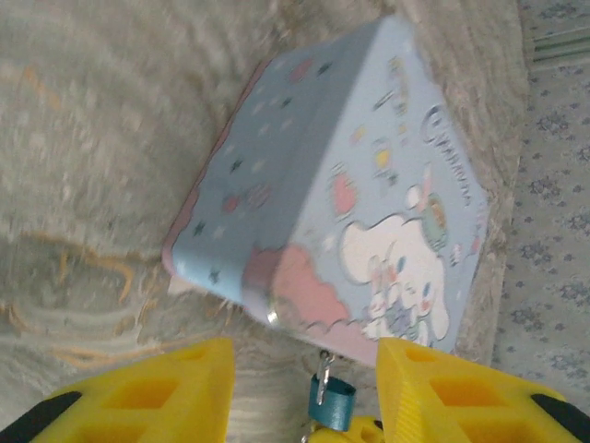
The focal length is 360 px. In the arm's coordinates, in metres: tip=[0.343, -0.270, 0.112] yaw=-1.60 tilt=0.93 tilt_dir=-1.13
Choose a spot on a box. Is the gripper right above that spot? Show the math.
Box: pixel (369, 167)
Where the gripper would land: (133, 291)
Error right in the image ≈ 0.053 m
Error up in the image ≈ 0.051 m
Image right, in the arm's axes = (cos(yaw), sin(yaw)) = (cos(-1.60), sin(-1.60)) = (-0.029, -1.000)
Image up, in the arm's axes = (-sin(yaw), cos(yaw)) = (1.000, -0.029)
Move = error right × image right + error up × image up = 0.053 × (-0.029, -1.000) + 0.051 × (1.000, -0.029) = (0.049, -0.054) m
Goal = tip + move = (0.343, -0.270) + (0.049, -0.054) = (0.392, -0.324) m
Length of the move = √(0.049² + (-0.054)²) = 0.073 m
Lined up (within 0.02 m)? 0.073 ≥ 0.02, so no
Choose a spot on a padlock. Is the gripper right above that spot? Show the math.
Padlock: pixel (336, 401)
Where the gripper would land: (133, 291)
Error right in the image ≈ 0.081 m
Error up in the image ≈ -0.068 m
Image right, in the arm's axes = (cos(yaw), sin(yaw)) = (cos(-1.60), sin(-1.60)) = (-0.029, -1.000)
Image up, in the arm's axes = (-sin(yaw), cos(yaw)) = (1.000, -0.029)
Move = error right × image right + error up × image up = 0.081 × (-0.029, -1.000) + (-0.068) × (1.000, -0.029) = (-0.070, -0.079) m
Goal = tip + move = (0.343, -0.270) + (-0.070, -0.079) = (0.273, -0.349) m
Length of the move = √((-0.070)² + (-0.079)²) = 0.106 m
Lined up (within 0.02 m)? 0.106 ≥ 0.02, so no
